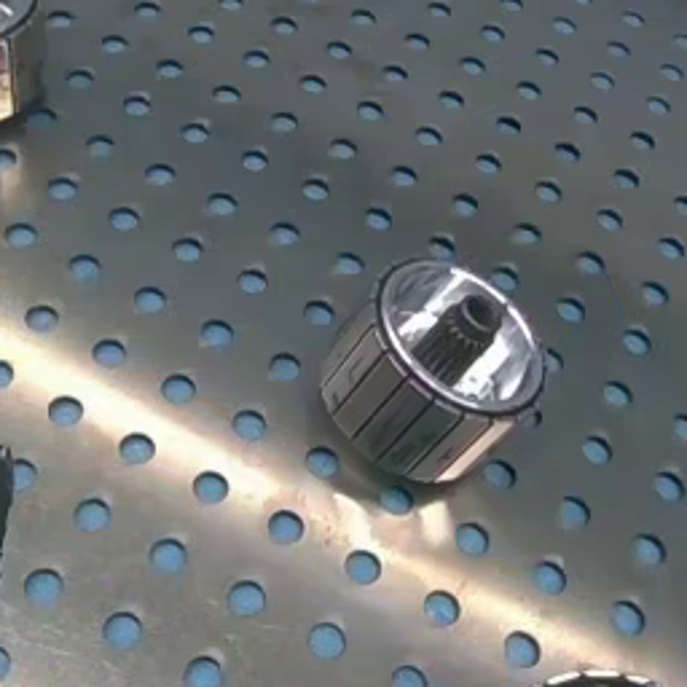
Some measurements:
- Looking at the metal roller seen at column 433, row 371, how wide is it? [mm] Just the number.
= 35
- How far back from the lens is the metal roller seen at column 433, row 371? [mm] Just the number.
= 204
